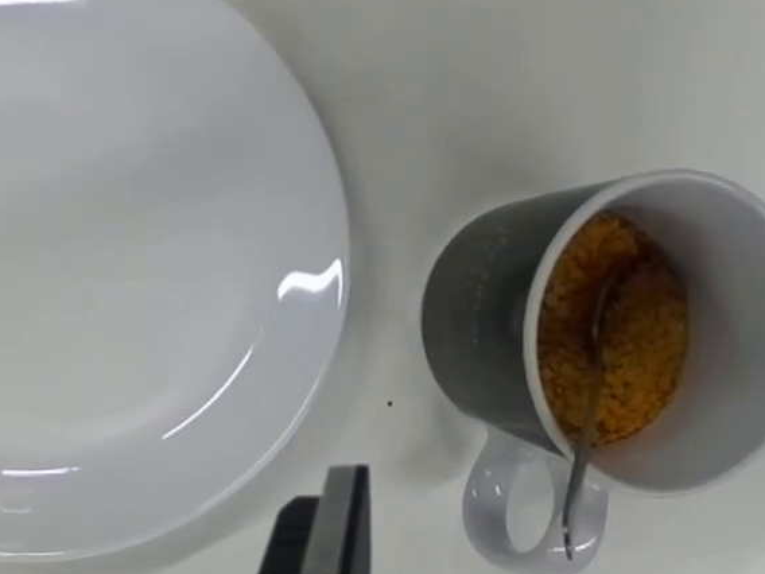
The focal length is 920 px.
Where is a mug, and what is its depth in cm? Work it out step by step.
Pixel: (709, 221)
Edge pixels: (587, 186), (656, 493)
Span in pixels = √((656 - 587)² + (493 - 186)²) = 315 px
Physical span ≈ 8.8 cm
Depth = focal length · physical span / span in pixels = 920 · 8.8 / 315 = 25.7 cm
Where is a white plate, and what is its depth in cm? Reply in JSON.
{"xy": [2, 205], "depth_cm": 28.3}
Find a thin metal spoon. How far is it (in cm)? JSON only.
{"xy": [594, 326], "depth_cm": 29.8}
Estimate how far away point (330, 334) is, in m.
0.306
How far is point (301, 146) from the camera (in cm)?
29.9
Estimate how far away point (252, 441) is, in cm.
30.6
